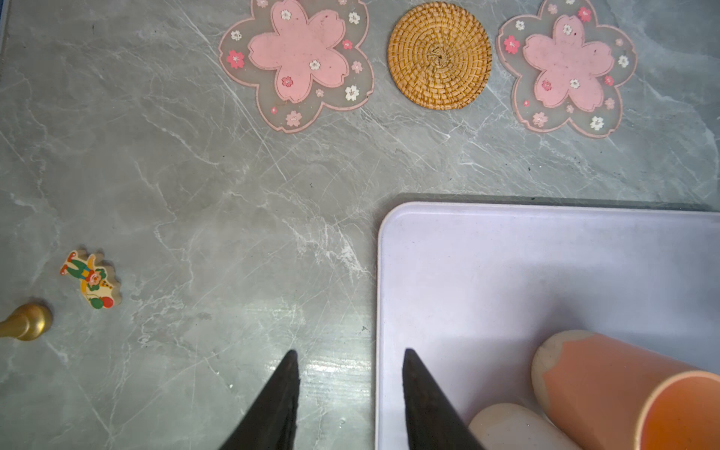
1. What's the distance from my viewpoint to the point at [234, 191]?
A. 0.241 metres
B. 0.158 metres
A. 0.241 metres
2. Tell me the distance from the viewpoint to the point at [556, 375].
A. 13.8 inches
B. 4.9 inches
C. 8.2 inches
C. 8.2 inches
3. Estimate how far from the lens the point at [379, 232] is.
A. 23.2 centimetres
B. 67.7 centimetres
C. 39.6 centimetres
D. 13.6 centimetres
A. 23.2 centimetres
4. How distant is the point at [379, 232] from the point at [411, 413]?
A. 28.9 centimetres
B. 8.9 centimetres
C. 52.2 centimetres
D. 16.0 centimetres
D. 16.0 centimetres
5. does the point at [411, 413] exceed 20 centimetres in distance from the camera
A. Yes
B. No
B. No
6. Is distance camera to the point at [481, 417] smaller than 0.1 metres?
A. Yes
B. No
B. No
